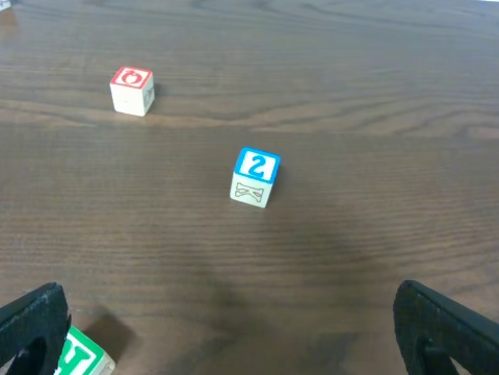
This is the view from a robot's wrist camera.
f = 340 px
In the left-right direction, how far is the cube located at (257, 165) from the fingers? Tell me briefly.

Approximately 0.022 metres to the right.

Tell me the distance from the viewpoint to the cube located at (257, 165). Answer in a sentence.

It's 0.246 metres away.

